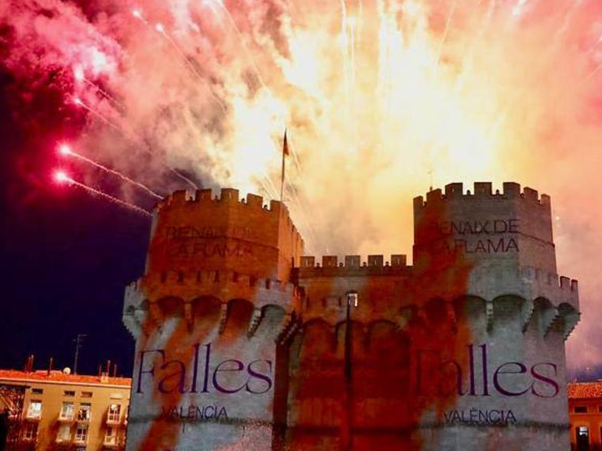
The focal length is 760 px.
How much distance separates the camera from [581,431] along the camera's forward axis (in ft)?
188

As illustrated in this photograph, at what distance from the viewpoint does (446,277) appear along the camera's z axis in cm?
3122

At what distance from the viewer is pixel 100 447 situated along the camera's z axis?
76097 millimetres

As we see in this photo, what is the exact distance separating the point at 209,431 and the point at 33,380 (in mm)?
52391

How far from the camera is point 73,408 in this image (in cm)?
7733

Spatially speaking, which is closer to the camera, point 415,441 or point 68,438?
point 415,441

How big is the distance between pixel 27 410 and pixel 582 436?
52.2 meters

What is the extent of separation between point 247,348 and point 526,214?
1319 centimetres

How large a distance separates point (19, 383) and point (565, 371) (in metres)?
59.5

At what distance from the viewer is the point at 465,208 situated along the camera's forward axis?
32.0 metres

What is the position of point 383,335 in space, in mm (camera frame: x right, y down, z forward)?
(3804, 5069, 34818)

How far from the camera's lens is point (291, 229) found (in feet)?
124

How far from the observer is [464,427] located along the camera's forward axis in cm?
2942

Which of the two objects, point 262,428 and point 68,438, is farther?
point 68,438

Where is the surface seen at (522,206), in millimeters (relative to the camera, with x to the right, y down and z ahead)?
(9382, -800, 31917)

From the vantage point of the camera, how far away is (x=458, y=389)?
98.6 ft

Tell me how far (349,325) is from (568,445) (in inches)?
422

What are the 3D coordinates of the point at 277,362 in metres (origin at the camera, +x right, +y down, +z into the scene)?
(-1.04, 6.06, 33.79)

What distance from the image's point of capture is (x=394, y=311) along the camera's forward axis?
113ft

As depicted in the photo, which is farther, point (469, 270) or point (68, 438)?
point (68, 438)

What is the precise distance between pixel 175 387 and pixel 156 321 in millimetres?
3196
